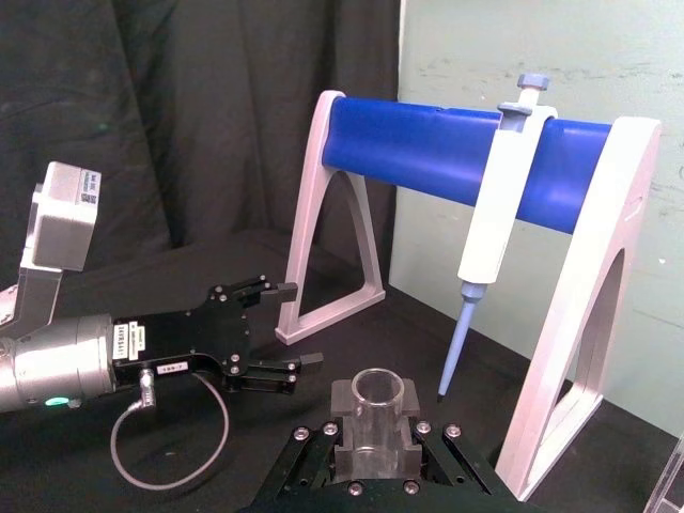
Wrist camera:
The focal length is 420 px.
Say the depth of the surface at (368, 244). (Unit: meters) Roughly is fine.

Its depth is about 0.54 meters.

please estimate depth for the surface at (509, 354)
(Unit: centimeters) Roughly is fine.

Estimated at 49 centimeters.

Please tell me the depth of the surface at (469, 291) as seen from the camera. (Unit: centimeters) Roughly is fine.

30 centimeters.

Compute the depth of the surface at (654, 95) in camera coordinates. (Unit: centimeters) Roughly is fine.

It's 55 centimeters away.

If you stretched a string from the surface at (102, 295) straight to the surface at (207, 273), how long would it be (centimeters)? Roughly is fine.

They're about 15 centimeters apart.

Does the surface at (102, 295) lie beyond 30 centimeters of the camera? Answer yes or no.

yes

